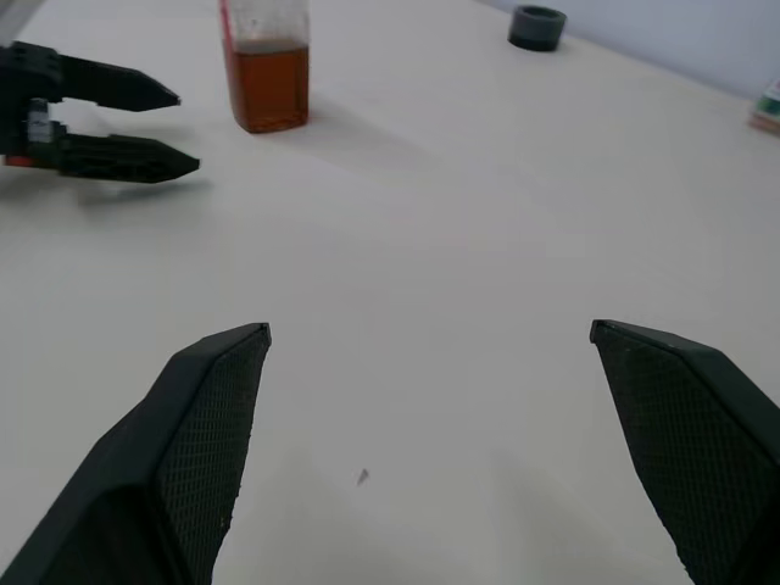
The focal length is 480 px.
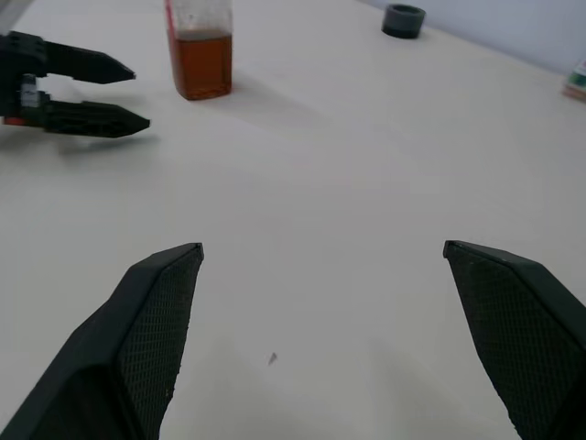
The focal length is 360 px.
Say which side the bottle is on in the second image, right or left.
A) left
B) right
A

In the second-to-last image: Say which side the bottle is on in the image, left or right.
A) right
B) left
B

